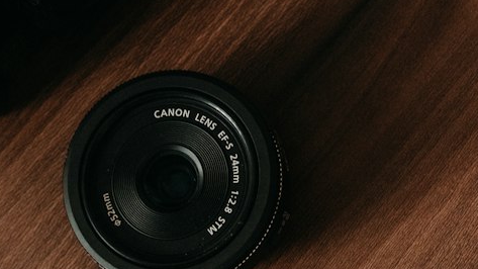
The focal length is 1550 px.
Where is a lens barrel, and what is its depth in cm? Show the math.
Pixel: (174, 183)
Endpoints: (97, 104), (253, 263)
Apparent size = sqrt((253 - 97)^2 + (263 - 104)^2) = 223 px
Real size: about 6.9 cm
Distance = focal length * real size / apparent size = 1550 * 6.9 / 223 = 48.0 cm
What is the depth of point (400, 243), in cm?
48.8
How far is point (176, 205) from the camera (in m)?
0.482
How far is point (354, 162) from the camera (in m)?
0.491
